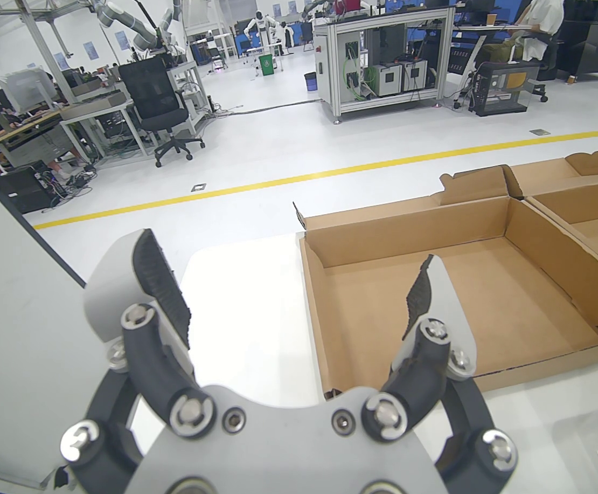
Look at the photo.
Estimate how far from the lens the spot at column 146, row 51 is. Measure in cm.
295.8 cm.
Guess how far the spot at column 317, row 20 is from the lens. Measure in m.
2.846 m.
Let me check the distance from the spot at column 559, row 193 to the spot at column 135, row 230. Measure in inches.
91.9 in.
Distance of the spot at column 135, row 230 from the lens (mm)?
1976 mm.
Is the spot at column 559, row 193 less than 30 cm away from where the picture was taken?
No.
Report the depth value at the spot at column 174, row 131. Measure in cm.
318.8 cm.
